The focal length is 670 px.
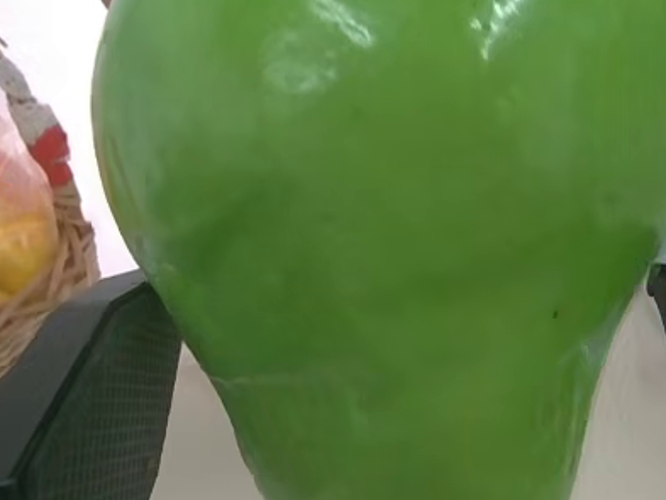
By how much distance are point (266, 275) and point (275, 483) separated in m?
0.03

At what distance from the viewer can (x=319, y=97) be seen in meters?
0.06

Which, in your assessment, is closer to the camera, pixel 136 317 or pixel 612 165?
pixel 612 165

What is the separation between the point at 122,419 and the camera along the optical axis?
7.6 centimetres

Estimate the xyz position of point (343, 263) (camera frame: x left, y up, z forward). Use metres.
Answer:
(-0.001, -0.001, 0.063)

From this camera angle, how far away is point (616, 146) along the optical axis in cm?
6.1

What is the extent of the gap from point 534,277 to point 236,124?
0.103 feet

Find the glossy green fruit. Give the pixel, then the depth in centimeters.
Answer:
(397, 214), 6.0 centimeters

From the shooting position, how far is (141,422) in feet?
0.27

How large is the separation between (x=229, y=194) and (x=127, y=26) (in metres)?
0.02

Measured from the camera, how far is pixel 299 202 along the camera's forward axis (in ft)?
0.20

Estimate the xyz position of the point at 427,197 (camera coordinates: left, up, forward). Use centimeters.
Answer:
(-0.8, 0.5, 6.0)

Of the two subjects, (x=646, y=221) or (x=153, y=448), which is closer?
(x=646, y=221)

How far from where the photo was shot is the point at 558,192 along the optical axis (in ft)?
0.20

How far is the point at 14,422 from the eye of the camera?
6.2 centimetres

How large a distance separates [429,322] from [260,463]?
0.112 ft

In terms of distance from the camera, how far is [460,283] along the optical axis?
63 mm
